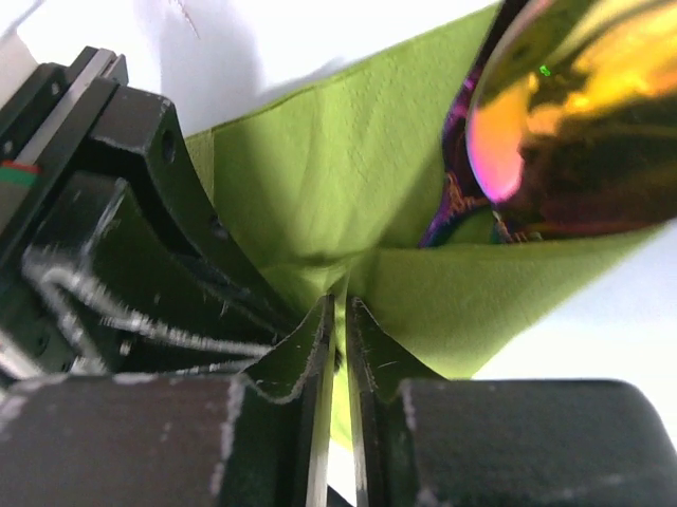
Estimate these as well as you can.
How do the napkin at 349,191 and point 567,199 compare, which is closer to the camera? point 567,199
Tell me the distance from the viewpoint to point 47,319. Roughly is fine. 85 millimeters
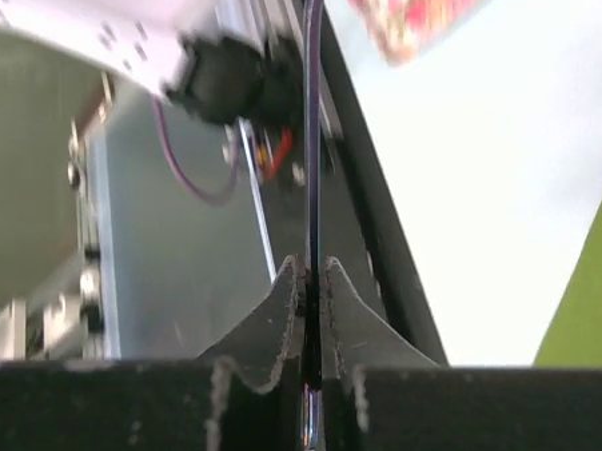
How do point 425,106 and point 218,238 compare, which is closer to the camera? point 425,106
Tell me the distance from the viewpoint to point 458,112. Roughly is fine. 441 millimeters
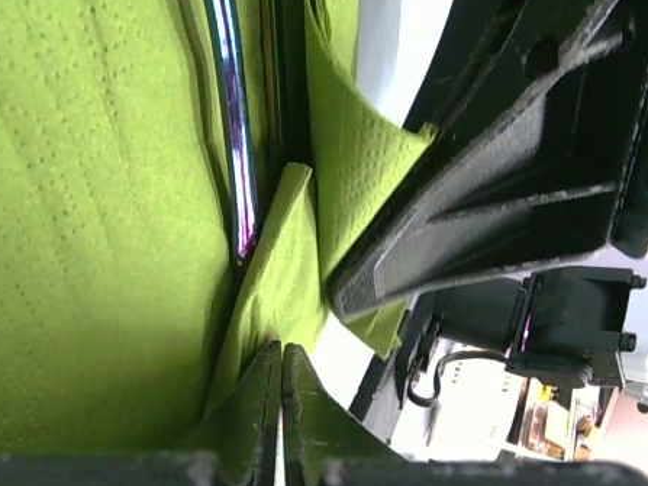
How do point 637,286 and the paper napkin at 7,227 compare, which is closer to the camera? the paper napkin at 7,227
Tell me the distance from the viewpoint to point 34,157. Roughly is fine. 70 millimeters
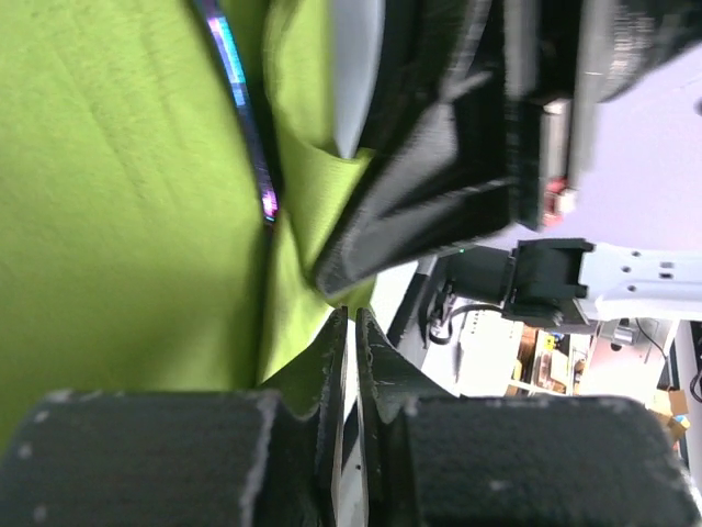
How do the napkin at 121,198 and the iridescent handle at 247,124 compare, which is closer to the camera? the napkin
Tell me the distance from the viewpoint to point 682,183. Roughly is fine. 630 millimeters
